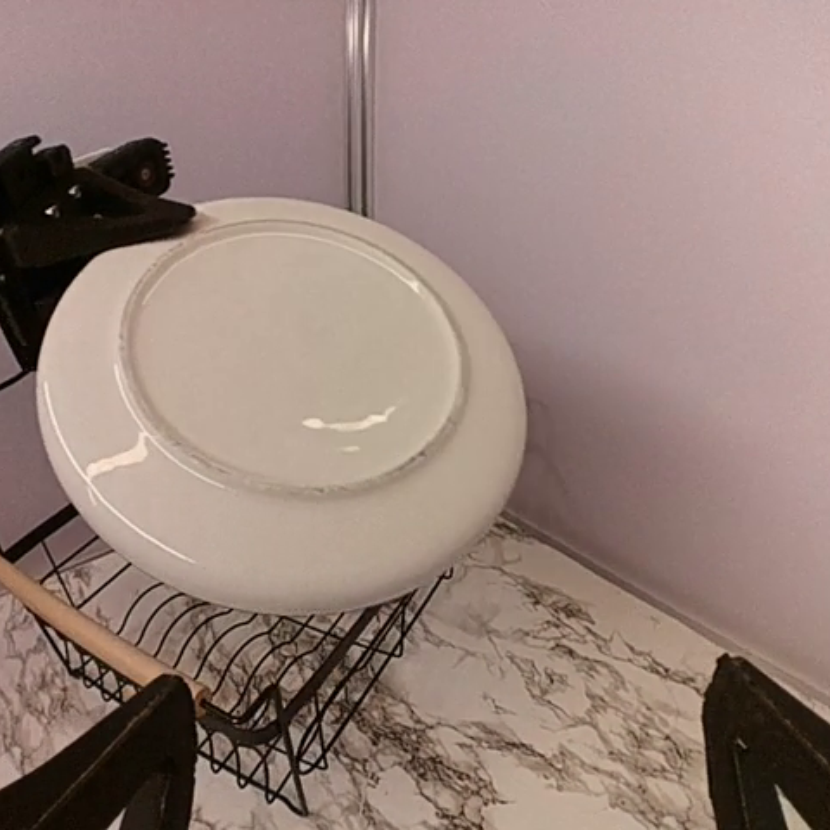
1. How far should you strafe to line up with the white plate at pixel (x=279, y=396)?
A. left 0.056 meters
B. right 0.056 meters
A. left 0.056 meters
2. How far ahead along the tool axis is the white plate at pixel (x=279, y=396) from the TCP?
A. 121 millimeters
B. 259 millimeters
A. 121 millimeters
